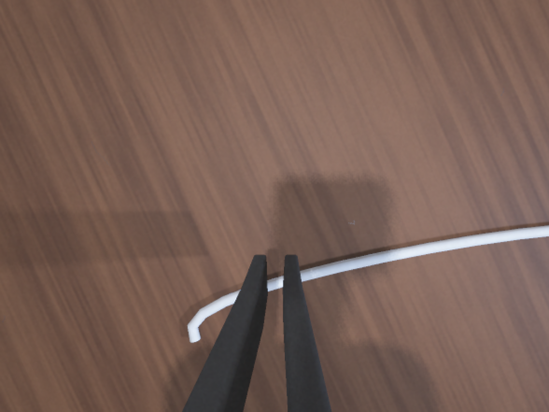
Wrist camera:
<question>Is the arm lined up on the spot at x=166, y=390, give or take 0.05 meters?</question>
<answer>no</answer>
<question>Is the arm lined up on the spot at x=190, y=149, give or take 0.03 meters?</question>
<answer>no</answer>
<question>Could you tell me the side and height adjustment to line the gripper up with the spot at x=429, y=31 in m? Roughly is fine.</question>
<answer>right by 0.08 meters; up by 0.10 meters</answer>
<question>How much reach is still needed along the approach axis to get level with the spot at x=429, y=31 in m? Roughly is fine.</question>
<answer>0.08 meters</answer>
<question>What's the range from the camera to the spot at x=190, y=149 in m? Roughly is fine.</question>
<answer>0.19 meters</answer>
